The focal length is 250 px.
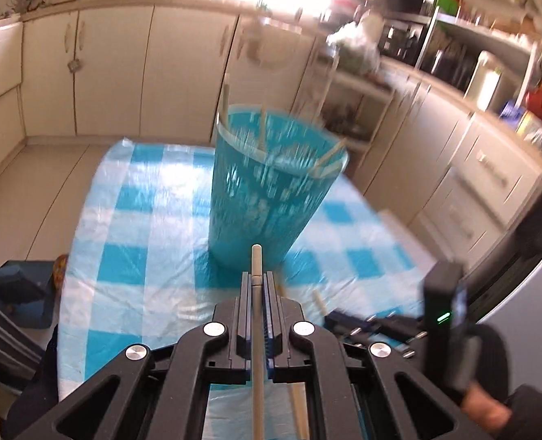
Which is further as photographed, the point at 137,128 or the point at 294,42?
the point at 137,128

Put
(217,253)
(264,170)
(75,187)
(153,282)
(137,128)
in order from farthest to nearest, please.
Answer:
(137,128) → (75,187) → (217,253) → (153,282) → (264,170)

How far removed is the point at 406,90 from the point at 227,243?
1.11 meters

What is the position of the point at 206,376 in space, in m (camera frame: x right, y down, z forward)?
(-0.019, 0.049, 0.064)

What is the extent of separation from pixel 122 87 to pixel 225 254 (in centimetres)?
108.5

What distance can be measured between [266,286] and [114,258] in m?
0.22

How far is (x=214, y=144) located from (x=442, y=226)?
112.9 centimetres

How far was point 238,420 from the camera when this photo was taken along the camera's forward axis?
6.49 inches

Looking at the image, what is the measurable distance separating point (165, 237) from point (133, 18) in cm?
104.8

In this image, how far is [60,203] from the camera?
740 mm

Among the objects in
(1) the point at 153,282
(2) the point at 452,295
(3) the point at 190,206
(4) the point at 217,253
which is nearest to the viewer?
(2) the point at 452,295

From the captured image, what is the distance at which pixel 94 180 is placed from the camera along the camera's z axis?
311mm

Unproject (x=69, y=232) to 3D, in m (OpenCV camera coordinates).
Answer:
(-0.717, 0.047, 0.680)

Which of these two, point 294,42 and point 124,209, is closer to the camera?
point 124,209

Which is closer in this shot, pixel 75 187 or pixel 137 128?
pixel 75 187

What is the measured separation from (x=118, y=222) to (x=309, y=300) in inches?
10.23

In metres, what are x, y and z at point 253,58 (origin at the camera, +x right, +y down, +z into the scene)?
(-0.064, -0.727, 0.955)

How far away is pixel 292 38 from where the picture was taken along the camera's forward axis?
0.82 meters

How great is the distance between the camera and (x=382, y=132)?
108.3 centimetres

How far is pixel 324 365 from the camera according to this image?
6.1 centimetres

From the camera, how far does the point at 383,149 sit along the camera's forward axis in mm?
1089

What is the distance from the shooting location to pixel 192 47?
2.806 feet

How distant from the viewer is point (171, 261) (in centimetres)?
27.0
